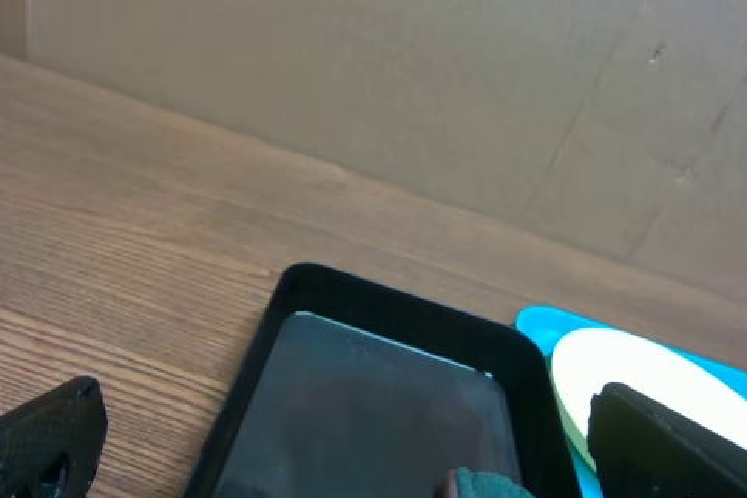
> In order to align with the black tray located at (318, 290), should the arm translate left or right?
left
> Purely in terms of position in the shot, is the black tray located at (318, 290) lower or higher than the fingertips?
higher
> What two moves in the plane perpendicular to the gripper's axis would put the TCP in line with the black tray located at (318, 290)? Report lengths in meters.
0.022 left / 0.126 down
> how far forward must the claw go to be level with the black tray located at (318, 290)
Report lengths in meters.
0.232
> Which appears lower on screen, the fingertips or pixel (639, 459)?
pixel (639, 459)
